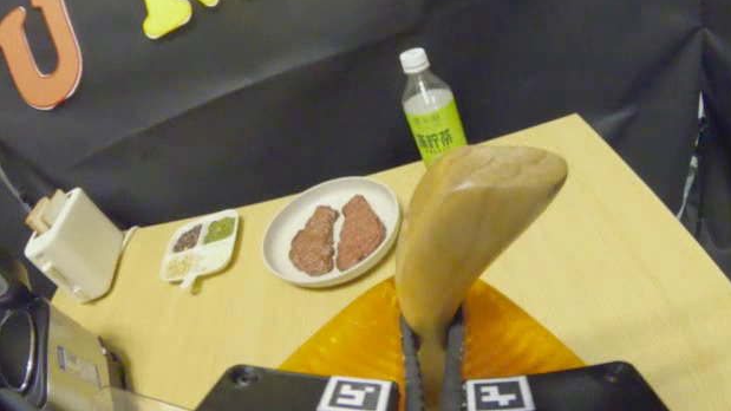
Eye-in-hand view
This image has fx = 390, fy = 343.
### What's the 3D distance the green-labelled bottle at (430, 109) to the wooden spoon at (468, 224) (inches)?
13.3

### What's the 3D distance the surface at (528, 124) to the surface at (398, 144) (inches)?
9.8

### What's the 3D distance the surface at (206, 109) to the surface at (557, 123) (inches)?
24.1

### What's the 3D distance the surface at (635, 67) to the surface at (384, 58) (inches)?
19.5

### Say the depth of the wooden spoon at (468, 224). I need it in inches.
3.3

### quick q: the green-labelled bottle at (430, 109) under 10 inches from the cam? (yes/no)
no

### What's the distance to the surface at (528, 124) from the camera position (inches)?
25.4

